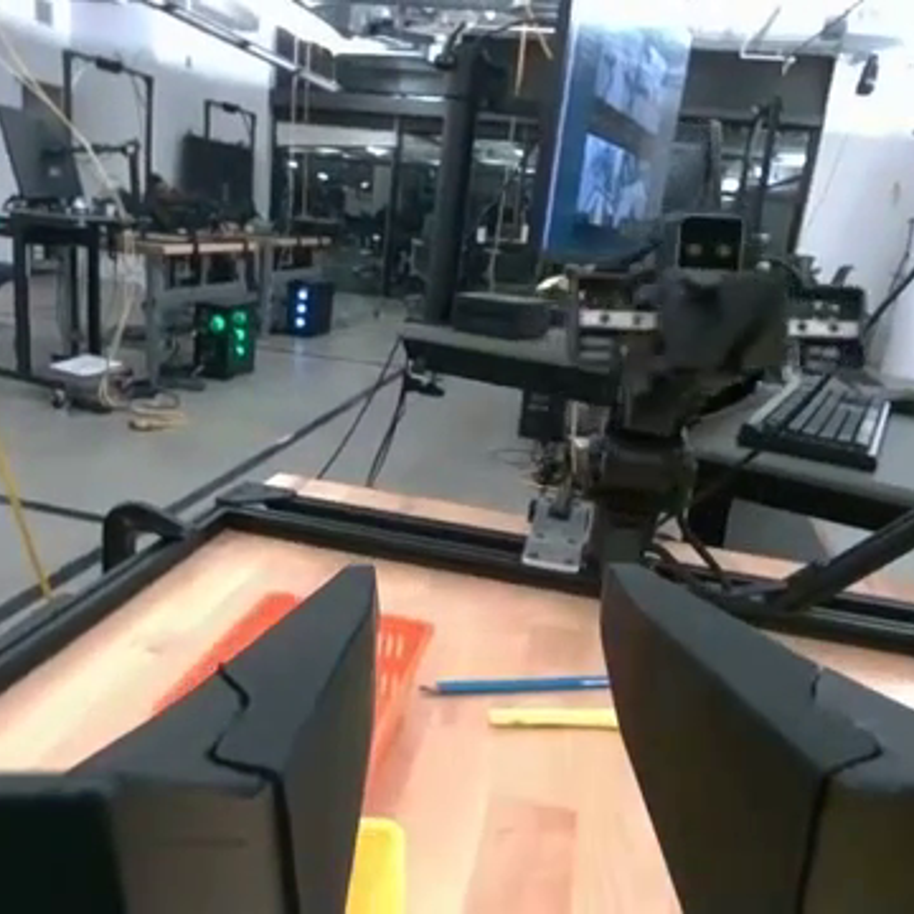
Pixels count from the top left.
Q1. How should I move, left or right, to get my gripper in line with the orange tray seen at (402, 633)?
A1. left

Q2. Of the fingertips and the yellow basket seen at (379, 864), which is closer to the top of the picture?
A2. the fingertips

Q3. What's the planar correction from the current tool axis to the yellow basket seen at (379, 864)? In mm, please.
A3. 29 mm to the left, 223 mm down

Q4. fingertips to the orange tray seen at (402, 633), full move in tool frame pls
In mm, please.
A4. 24 mm to the left, 223 mm down, 356 mm forward

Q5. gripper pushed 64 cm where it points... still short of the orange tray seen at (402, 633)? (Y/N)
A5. N

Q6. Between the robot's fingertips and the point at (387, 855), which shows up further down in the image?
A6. the point at (387, 855)

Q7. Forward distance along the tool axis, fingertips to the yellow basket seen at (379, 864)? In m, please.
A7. 0.172 m

